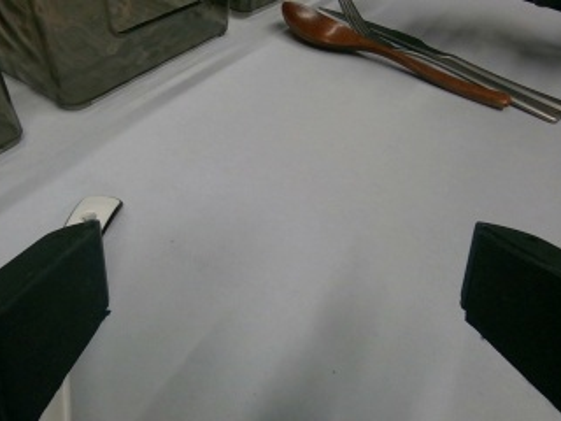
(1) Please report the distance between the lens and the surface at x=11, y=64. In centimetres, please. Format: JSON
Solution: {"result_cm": 20.0}
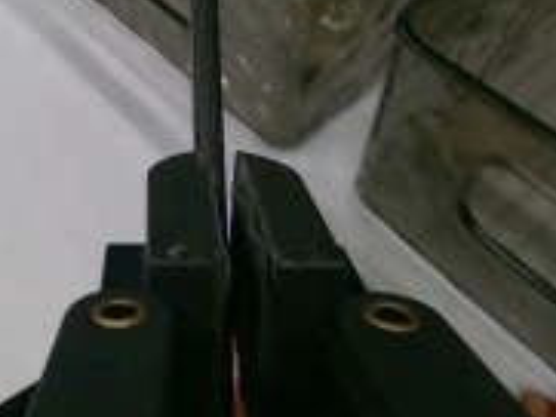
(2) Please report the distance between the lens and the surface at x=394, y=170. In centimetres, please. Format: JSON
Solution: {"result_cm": 20.0}
